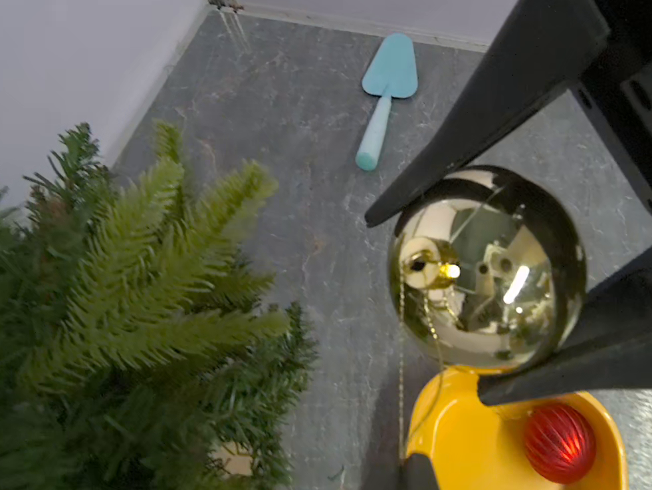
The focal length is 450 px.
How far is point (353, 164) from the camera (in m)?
0.556
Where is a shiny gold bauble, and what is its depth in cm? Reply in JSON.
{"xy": [485, 249], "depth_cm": 11.0}
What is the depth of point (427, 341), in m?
0.120
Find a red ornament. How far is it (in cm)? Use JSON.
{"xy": [560, 435], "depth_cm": 36.9}
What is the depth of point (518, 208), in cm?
11.0
